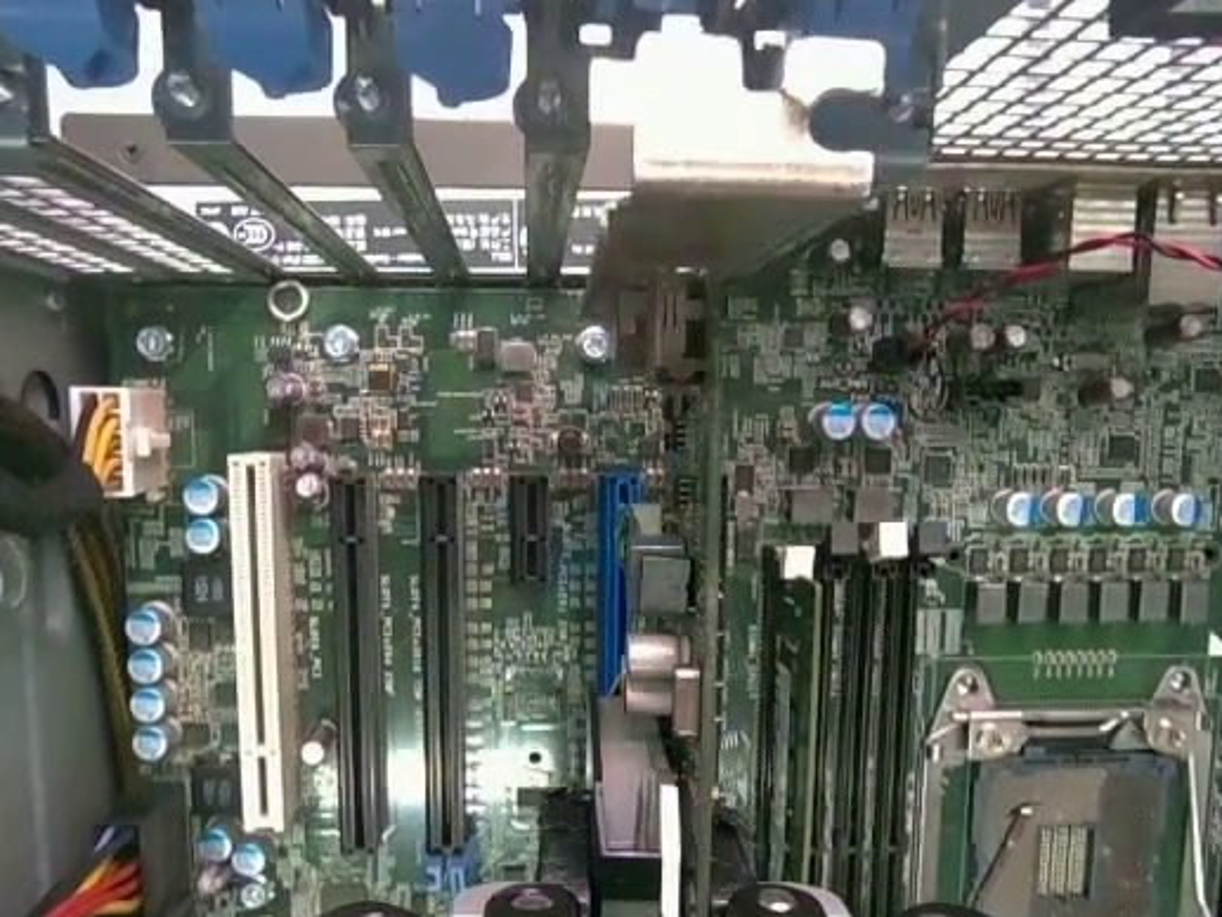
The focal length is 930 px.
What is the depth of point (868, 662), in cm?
22.4
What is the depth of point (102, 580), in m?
0.210
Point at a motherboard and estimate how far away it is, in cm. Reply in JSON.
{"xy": [469, 381], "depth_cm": 21.6}
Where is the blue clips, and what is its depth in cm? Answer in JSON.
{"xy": [421, 15], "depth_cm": 9.3}
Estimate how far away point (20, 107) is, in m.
0.103
